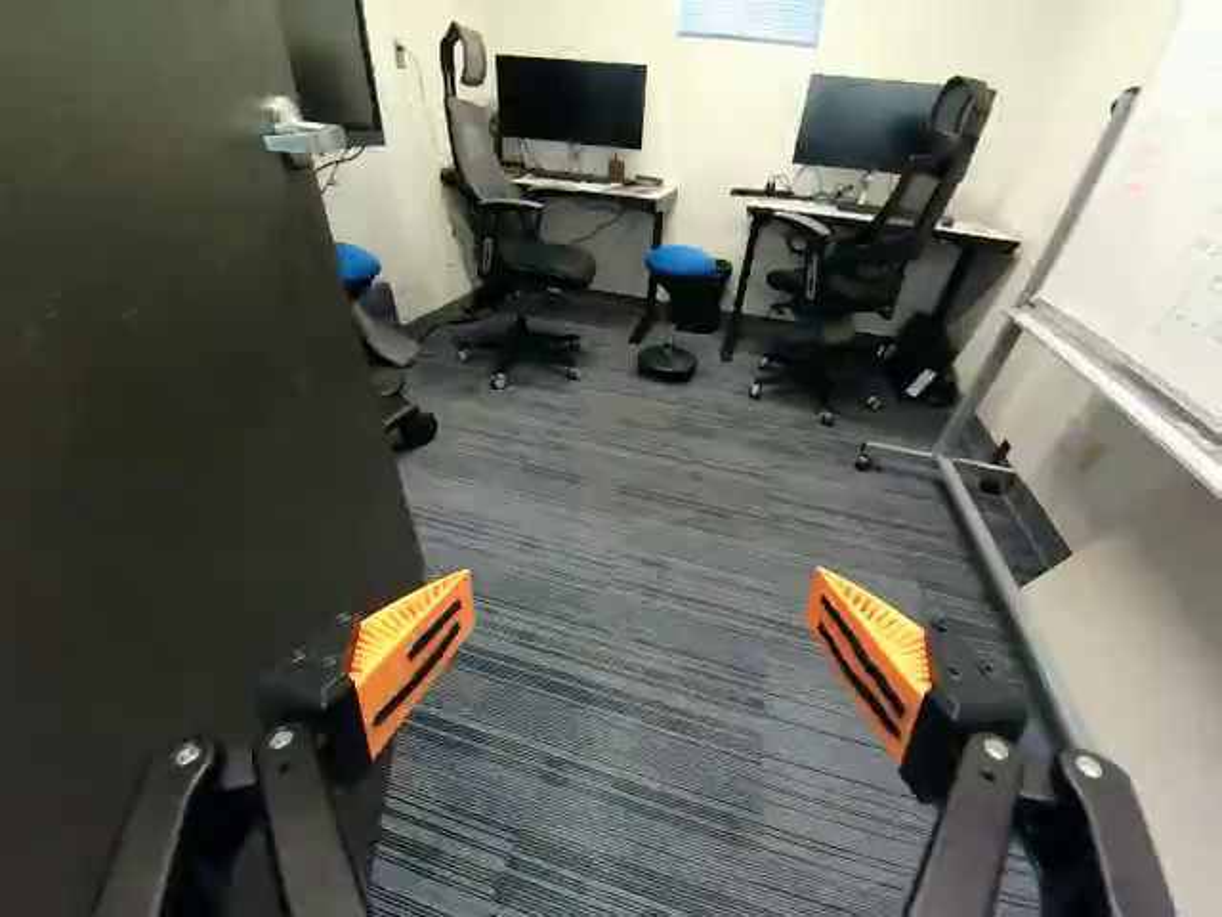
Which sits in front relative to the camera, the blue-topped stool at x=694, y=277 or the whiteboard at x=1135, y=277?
The whiteboard is closest.

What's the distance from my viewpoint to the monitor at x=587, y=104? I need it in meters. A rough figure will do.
2.38 m or so.

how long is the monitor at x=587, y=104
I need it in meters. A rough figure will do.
Around 0.81 m, longest side.

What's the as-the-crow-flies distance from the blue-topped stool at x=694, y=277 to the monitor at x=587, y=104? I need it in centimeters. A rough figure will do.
I'd say 125 cm.

